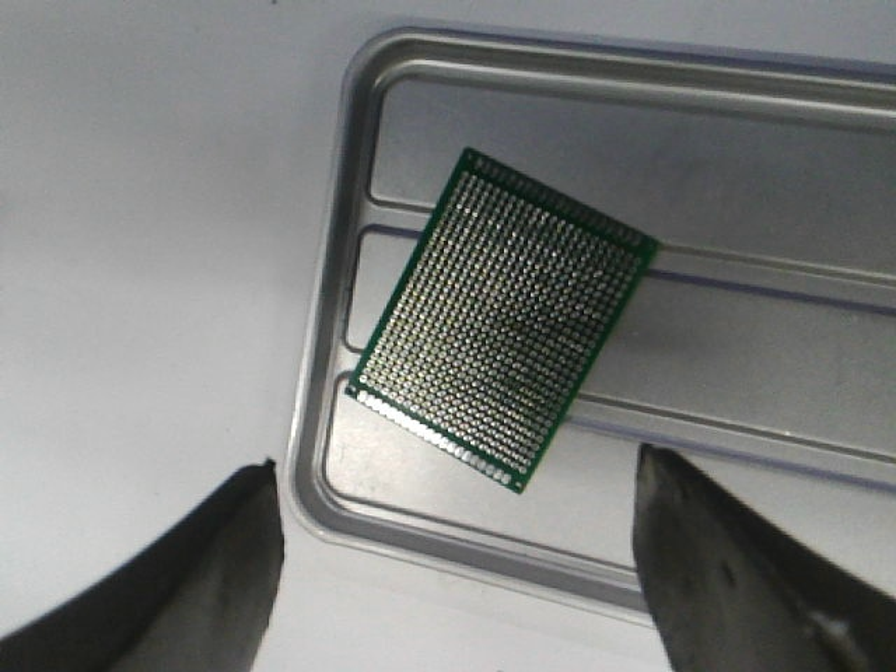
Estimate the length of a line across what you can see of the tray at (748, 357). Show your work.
Physical span ≈ 15.2 cm
Edge pixels: (584, 606), (637, 52)
Span in the image = √((637 − 584)² + (606 − 52)²) = 557 px
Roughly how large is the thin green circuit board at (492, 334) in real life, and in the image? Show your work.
Physical span ≈ 8.0 cm
Edge pixels: (437, 445), (562, 195)
Span in the image = √((562 − 437)² + (445 − 195)²) = 280 px
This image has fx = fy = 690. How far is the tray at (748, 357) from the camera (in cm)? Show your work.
Distance = focal length × physical span / span in the image = 690 × 15.2 / 557 = 18.8 cm
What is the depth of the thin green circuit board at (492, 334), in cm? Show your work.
Distance = focal length × physical span / span in the image = 690 × 8.0 / 280 = 19.7 cm
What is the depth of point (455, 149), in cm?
19.8
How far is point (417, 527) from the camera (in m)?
0.205
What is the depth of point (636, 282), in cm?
18.8
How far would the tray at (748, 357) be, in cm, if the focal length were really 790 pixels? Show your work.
Distance = focal length × physical span / span in the image = 790 × 15.2 / 557 = 21.6 cm
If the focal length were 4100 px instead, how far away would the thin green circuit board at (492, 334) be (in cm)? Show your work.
Distance = focal length × physical span / span in the image = 4100 × 8.0 / 280 = 117.1 cm
